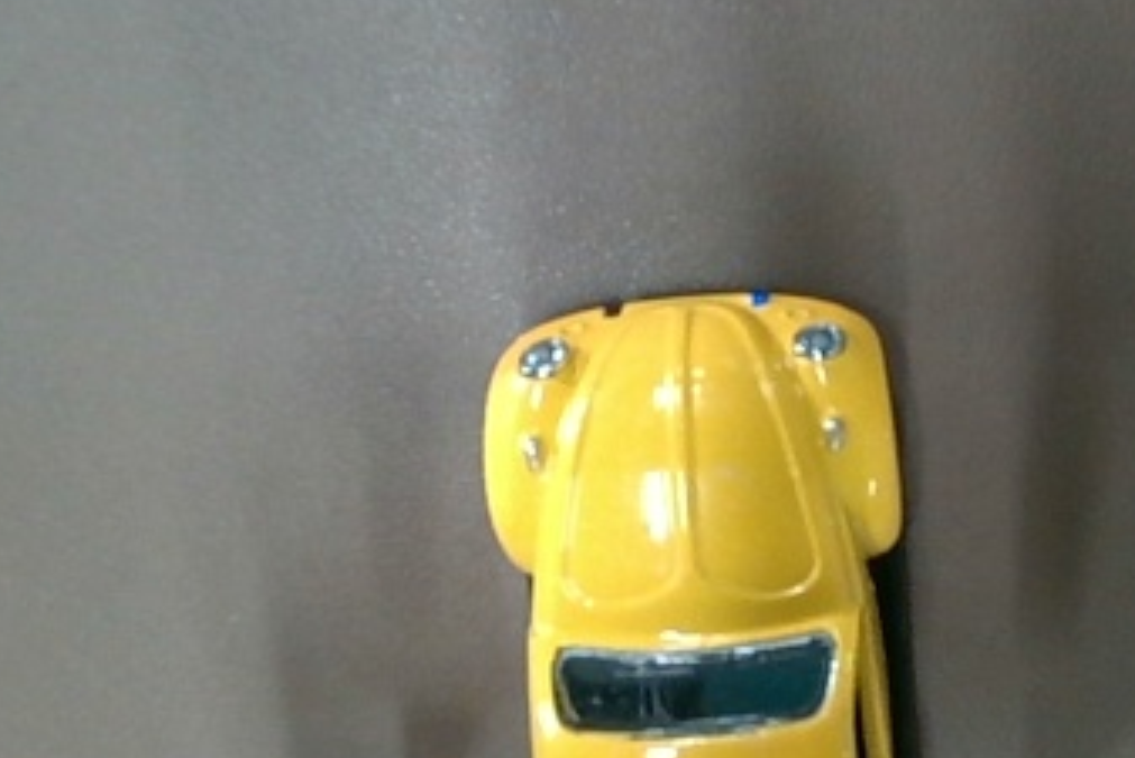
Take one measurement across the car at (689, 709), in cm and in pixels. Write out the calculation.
True size ≈ 3.9 cm
Opposite edges: (532, 718), (888, 698)
Apparent size = √((888 - 532)² + (718 - 698)²) = 357 px
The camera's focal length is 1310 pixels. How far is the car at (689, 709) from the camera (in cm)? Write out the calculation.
Distance = focal length · true size / apparent size = 1310 · 3.9 / 357 = 14.3 cm
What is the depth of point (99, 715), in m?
0.17
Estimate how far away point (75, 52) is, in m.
0.16
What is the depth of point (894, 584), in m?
0.16
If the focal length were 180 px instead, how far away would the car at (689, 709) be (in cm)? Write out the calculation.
Distance = focal length · true size / apparent size = 180 · 3.9 / 357 = 2.0 cm
